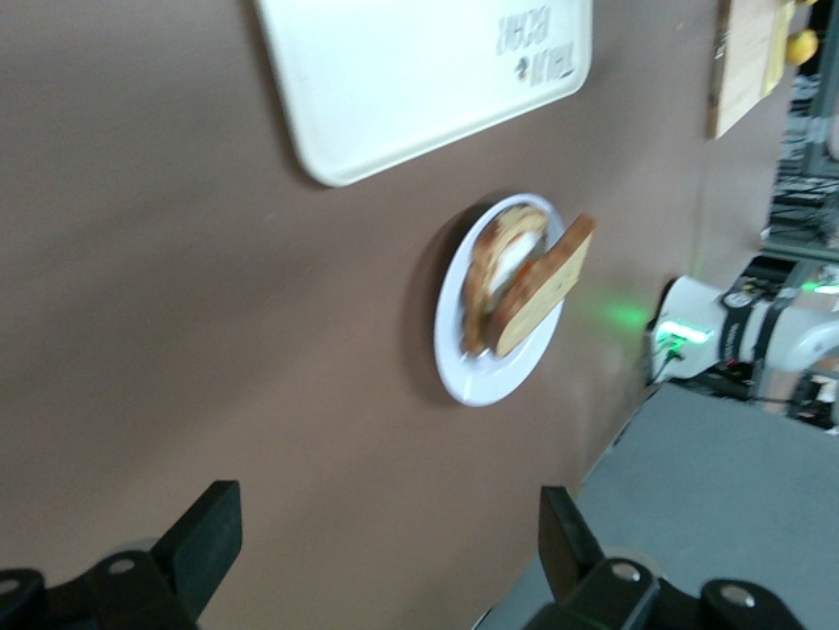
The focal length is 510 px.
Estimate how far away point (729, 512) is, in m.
0.87
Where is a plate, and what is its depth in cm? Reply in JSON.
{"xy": [481, 379], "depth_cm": 54.7}
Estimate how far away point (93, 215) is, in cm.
27.1
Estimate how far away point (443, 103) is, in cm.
42.7
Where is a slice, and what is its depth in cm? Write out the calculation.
Location: (546, 282)
Opposite edges: (488, 344), (593, 232)
Apparent size = sqrt((593 - 488)^2 + (344 - 232)^2) = 154 px
Physical size ≈ 14.5 cm
Depth = focal length * physical size / apparent size = 510 * 14.5 / 154 = 48.0 cm
